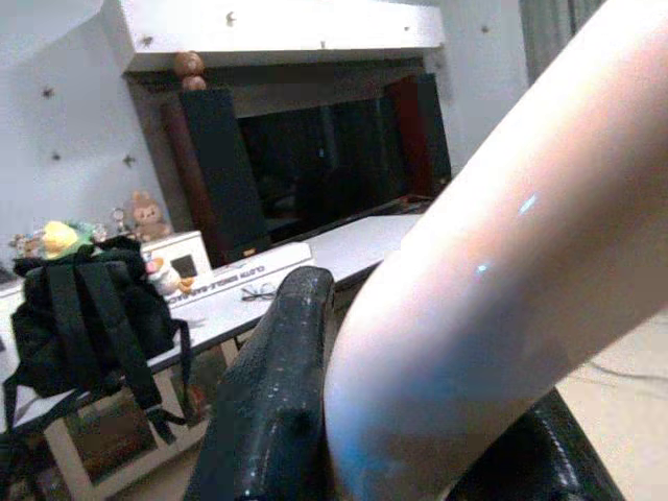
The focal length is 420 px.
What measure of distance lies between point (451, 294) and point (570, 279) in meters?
0.018

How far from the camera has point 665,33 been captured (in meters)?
0.061

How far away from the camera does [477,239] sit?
70mm

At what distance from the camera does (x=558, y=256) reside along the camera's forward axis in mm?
64

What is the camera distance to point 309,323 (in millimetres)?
81

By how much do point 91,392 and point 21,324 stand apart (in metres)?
0.206

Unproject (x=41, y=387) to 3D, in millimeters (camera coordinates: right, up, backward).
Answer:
(-619, -290, -902)

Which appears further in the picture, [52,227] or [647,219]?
[52,227]

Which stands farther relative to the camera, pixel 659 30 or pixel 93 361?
pixel 93 361

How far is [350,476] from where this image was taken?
0.212 feet

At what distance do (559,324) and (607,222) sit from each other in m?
0.018

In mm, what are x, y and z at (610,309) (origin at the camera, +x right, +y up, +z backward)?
(46, -10, -69)

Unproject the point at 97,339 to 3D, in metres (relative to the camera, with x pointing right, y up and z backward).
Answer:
(-0.475, -0.179, -0.854)

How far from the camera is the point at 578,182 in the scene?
0.202ft

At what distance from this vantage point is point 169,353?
991 mm

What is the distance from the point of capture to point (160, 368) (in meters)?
0.950

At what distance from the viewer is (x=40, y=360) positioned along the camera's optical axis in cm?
89.1

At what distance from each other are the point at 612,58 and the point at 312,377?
0.222 ft

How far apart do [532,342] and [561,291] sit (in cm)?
1.0

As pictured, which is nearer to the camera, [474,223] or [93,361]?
[474,223]

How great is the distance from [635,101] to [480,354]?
0.145 feet
